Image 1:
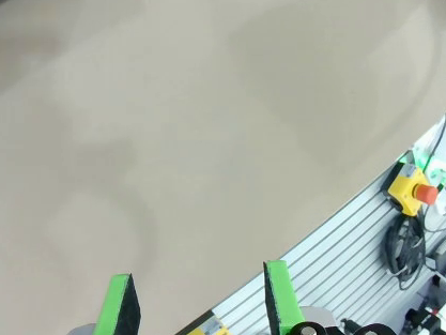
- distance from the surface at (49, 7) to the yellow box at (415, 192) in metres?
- 0.687 m
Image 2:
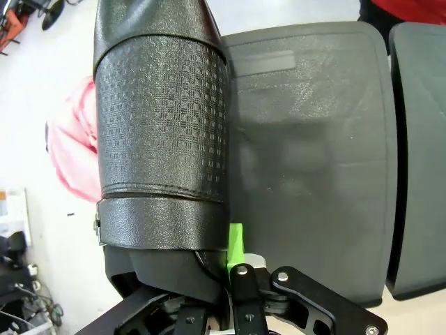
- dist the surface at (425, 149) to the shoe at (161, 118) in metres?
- 0.199 m
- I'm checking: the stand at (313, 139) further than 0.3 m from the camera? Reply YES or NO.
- NO
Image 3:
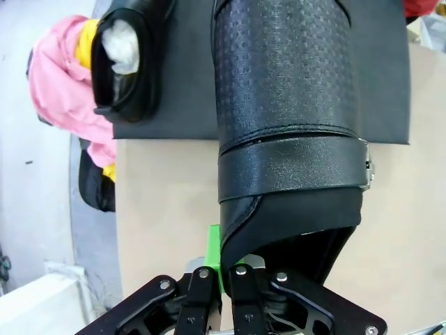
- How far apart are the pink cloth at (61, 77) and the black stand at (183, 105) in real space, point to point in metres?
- 0.526 m
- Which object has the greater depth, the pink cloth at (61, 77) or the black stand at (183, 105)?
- the pink cloth
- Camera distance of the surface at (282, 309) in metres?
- 0.095 m
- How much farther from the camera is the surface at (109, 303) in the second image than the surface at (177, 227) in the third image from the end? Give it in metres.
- 1.064 m
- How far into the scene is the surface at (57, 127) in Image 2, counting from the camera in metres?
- 0.520 m
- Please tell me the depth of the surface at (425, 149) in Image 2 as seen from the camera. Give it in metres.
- 0.159 m
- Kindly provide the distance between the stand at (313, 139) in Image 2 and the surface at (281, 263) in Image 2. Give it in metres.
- 0.113 m
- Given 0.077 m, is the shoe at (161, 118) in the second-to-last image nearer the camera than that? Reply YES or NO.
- NO
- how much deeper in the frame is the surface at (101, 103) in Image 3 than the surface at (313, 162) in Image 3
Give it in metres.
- 0.152 m
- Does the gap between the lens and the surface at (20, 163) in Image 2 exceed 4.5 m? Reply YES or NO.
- NO
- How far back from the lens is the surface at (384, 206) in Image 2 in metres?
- 0.178 m
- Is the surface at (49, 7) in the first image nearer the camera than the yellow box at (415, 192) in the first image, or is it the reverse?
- the surface at (49, 7) in the first image
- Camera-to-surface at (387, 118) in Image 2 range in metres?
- 0.161 m
